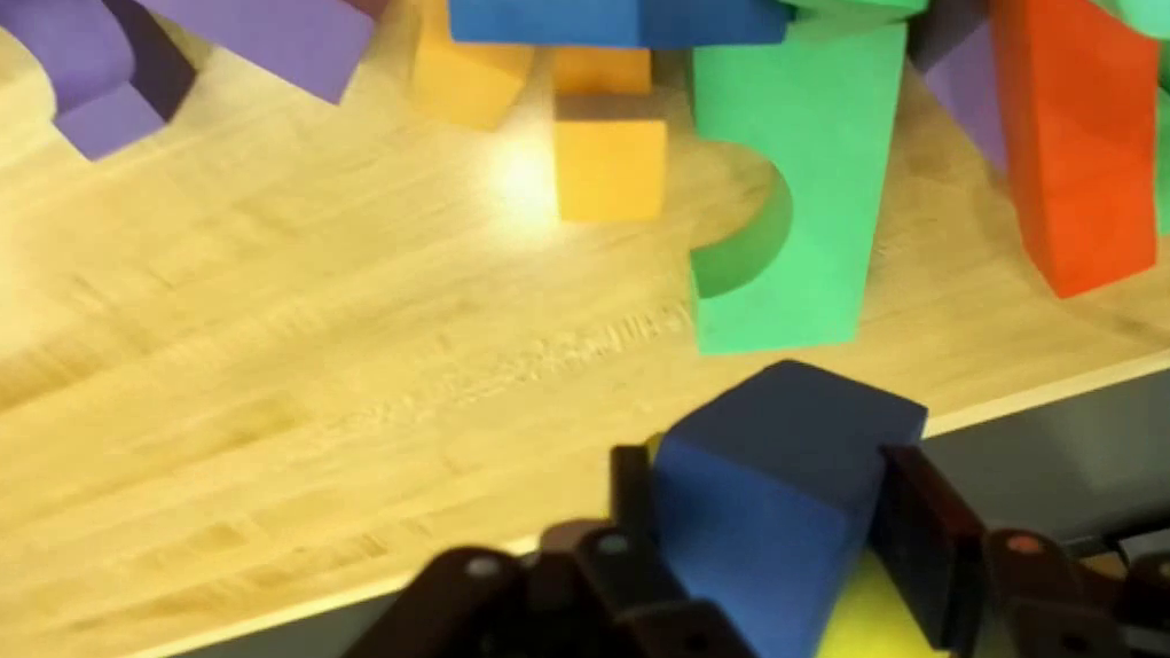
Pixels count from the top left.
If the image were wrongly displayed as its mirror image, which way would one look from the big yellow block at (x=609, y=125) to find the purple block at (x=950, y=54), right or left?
Left

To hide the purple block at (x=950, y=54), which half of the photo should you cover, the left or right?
Right

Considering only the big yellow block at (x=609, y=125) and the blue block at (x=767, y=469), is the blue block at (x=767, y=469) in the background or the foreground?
The foreground

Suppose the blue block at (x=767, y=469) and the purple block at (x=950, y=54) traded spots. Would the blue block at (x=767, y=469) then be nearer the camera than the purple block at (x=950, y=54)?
No

